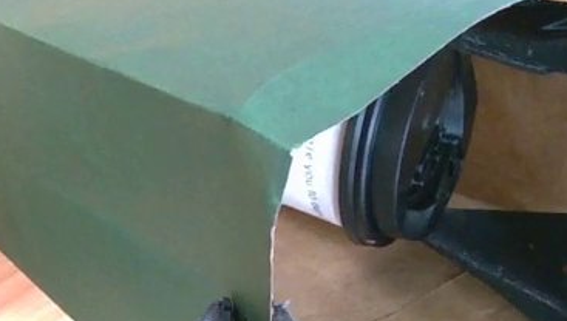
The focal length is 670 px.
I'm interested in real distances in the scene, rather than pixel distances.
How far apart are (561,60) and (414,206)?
0.077 metres

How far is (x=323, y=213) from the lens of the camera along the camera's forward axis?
0.243 metres

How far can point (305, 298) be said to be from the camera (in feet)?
0.861

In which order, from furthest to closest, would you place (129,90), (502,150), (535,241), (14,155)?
1. (502,150)
2. (535,241)
3. (14,155)
4. (129,90)

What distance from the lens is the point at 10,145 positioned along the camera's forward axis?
20.6 centimetres

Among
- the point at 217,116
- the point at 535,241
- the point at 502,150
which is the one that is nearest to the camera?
the point at 217,116

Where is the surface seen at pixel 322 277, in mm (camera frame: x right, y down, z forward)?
(16, 48, 272)

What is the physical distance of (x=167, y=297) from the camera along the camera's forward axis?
15.7 cm

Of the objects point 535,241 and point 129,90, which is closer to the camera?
point 129,90

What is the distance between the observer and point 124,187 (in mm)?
154

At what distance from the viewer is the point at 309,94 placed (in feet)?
0.395

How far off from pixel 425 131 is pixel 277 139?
0.141 m

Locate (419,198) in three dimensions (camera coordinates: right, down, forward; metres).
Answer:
(0.050, 0.015, 0.250)

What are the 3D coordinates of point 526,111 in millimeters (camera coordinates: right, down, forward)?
(95, -18, 270)

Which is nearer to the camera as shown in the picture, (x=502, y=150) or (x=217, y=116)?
(x=217, y=116)

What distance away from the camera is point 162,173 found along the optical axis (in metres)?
0.138

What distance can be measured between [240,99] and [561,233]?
0.599ft

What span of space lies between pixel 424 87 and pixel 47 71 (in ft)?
0.400

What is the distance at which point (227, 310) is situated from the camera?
0.429 feet

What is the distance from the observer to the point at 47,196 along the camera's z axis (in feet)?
0.641

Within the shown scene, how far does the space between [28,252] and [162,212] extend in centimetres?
11.0

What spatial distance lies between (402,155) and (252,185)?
0.389 feet
